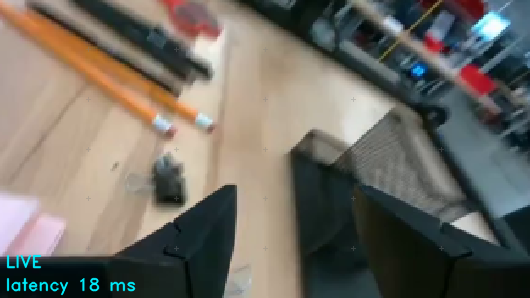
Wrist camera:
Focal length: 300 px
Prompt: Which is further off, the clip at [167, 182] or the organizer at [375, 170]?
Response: The organizer

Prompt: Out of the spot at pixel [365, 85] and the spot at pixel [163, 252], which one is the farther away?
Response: The spot at pixel [365, 85]

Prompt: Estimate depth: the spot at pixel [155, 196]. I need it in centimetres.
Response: 20.9cm

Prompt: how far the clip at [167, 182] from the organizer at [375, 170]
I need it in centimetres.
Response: 21.0cm

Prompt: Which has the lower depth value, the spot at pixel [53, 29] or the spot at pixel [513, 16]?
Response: The spot at pixel [53, 29]

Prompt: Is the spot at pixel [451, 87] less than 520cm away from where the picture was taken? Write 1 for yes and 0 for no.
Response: 1

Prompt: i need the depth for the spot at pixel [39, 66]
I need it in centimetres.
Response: 22.2cm

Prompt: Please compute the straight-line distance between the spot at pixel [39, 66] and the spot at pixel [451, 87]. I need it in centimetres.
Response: 325.5cm

